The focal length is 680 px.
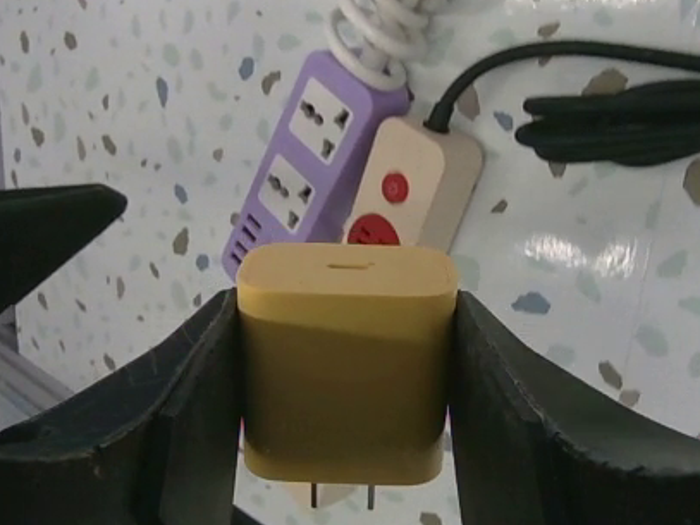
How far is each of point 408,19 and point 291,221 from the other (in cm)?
12.8

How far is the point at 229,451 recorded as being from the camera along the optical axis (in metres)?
0.121

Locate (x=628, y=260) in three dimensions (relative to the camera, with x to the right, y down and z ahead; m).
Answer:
(0.122, -0.001, 0.296)

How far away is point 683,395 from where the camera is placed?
0.295 m

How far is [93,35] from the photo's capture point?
20.12 inches

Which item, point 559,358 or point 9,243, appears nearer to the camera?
point 9,243

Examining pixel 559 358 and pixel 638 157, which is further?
pixel 559 358

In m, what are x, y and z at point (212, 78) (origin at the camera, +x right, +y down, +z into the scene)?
(-0.090, -0.121, 0.437)

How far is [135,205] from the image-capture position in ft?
1.724

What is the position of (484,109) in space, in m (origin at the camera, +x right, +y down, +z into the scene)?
(0.065, -0.074, 0.323)

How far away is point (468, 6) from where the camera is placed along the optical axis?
0.315 m

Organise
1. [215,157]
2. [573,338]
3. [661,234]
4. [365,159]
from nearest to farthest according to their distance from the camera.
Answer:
[661,234] < [573,338] < [365,159] < [215,157]

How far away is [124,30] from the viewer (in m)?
0.486

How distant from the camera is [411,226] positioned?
0.325 m

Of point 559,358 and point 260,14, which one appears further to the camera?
point 260,14

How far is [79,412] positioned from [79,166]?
52.6cm

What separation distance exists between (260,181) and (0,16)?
381 mm

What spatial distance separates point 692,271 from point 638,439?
0.240m

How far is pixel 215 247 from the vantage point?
473 millimetres

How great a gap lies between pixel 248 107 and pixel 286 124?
74 mm

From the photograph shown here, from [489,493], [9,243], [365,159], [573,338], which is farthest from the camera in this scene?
[365,159]

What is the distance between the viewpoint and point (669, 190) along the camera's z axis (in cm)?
27.9

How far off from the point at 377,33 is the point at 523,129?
81mm
